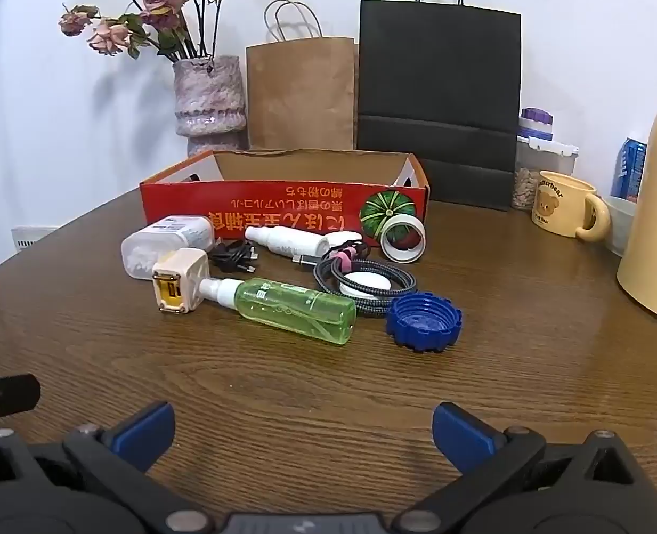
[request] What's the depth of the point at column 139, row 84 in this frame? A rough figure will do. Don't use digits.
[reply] Seventy-seven centimetres.
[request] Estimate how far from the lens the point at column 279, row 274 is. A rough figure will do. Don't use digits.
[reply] Thirty-seven centimetres.
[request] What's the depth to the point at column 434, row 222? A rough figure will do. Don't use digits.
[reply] Fifty-two centimetres.
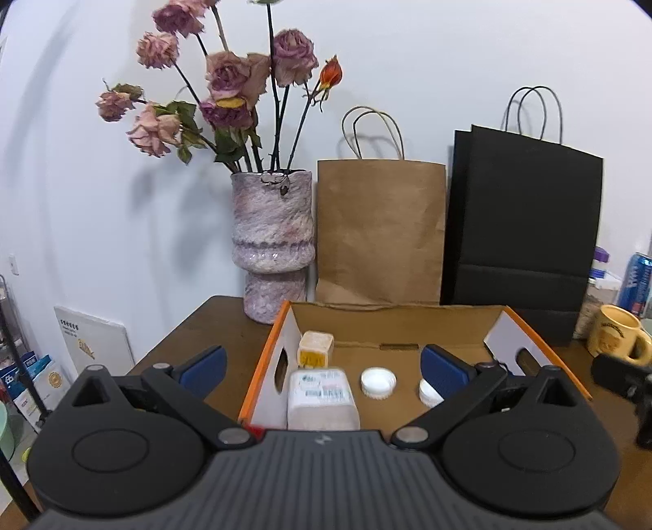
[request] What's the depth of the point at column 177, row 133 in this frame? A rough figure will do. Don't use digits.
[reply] Thirty-four centimetres.
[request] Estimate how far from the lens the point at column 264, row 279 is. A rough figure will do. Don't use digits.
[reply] Forty-seven centimetres.
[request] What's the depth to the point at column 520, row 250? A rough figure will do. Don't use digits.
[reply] Thirty-eight centimetres.
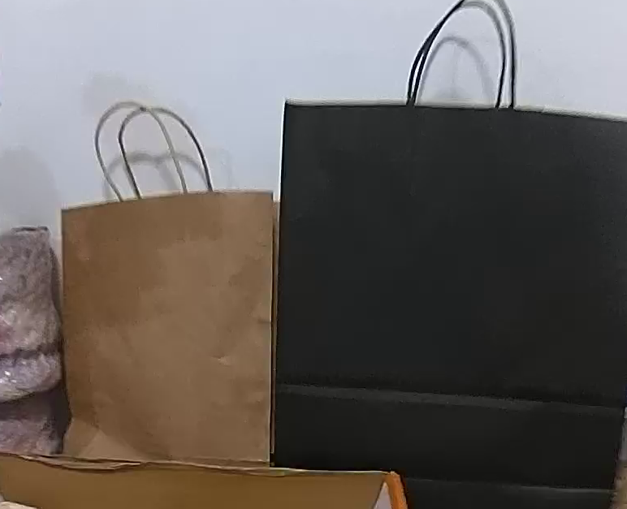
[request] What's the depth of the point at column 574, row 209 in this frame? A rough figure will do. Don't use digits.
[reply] Thirty-eight centimetres.
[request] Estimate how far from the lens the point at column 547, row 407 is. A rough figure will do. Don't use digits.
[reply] Thirty-nine centimetres.
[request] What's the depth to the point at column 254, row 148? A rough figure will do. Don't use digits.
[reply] Fifty-three centimetres.
